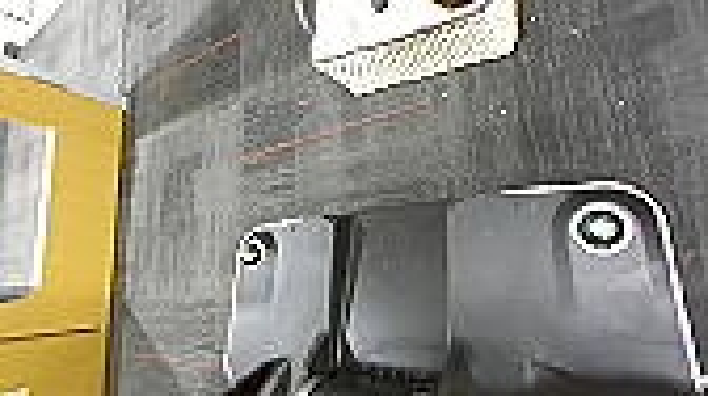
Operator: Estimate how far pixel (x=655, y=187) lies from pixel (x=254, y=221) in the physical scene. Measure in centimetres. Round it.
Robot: 92 centimetres
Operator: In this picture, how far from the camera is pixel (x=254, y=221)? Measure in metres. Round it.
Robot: 1.10 metres
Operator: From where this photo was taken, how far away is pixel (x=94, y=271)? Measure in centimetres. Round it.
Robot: 146 centimetres
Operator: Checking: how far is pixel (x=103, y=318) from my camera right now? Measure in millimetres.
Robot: 1458 millimetres
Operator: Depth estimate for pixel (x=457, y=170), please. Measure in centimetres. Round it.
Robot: 78 centimetres
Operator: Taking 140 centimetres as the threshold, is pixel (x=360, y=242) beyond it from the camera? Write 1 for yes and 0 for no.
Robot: 0
